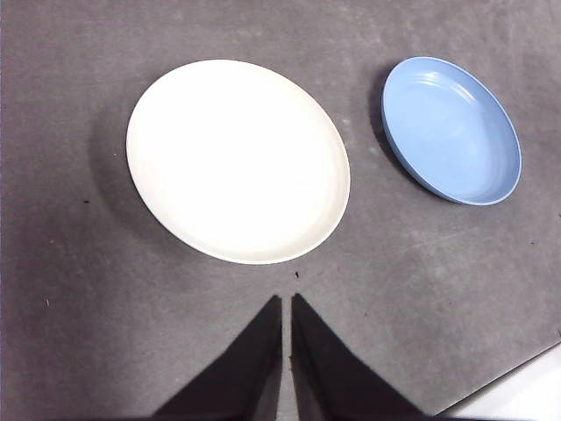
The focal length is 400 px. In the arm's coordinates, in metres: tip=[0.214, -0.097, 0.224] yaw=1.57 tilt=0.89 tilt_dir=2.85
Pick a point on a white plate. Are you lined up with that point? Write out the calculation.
White plate: pixel (237, 160)
Spot straight below the gripper: (198, 373)
Offset right in the image ≈ 0.016 m
Offset up in the image ≈ 0.184 m
Image right, in the arm's axes = (cos(yaw), sin(yaw)) = (cos(1.57), sin(1.57)) = (0.001, 1.000)
Image up, in the arm's axes = (-sin(yaw), cos(yaw)) = (-1.000, 0.001)
Move = offset right * image right + offset up * image up = 0.016 * (0.001, 1.000) + 0.184 * (-1.000, 0.001) = (-0.184, 0.016) m
Target = tip + move = (0.214, -0.097) + (-0.184, 0.016) = (0.030, -0.081) m
Distance to move = sqrt((-0.184)^2 + 0.016^2) = 0.185 m
Lined up (within 0.02 m)? 0.185 >= 0.02, so no
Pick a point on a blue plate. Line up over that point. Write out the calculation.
Blue plate: pixel (452, 131)
Spot straight below the gripper: (198, 373)
Offset right in the image ≈ 0.285 m
Offset up in the image ≈ 0.288 m
Image right, in the arm's axes = (cos(yaw), sin(yaw)) = (cos(1.57), sin(1.57)) = (0.001, 1.000)
Image up, in the arm's axes = (-sin(yaw), cos(yaw)) = (-1.000, 0.001)
Move = offset right * image right + offset up * image up = 0.285 * (0.001, 1.000) + 0.288 * (-1.000, 0.001) = (-0.288, 0.285) m
Target = tip + move = (0.214, -0.097) + (-0.288, 0.285) = (-0.074, 0.188) m
Distance to move = sqrt((-0.288)^2 + 0.285^2) = 0.405 m
Lined up before moving (within 0.02 m)? 0.405 >= 0.02, so no
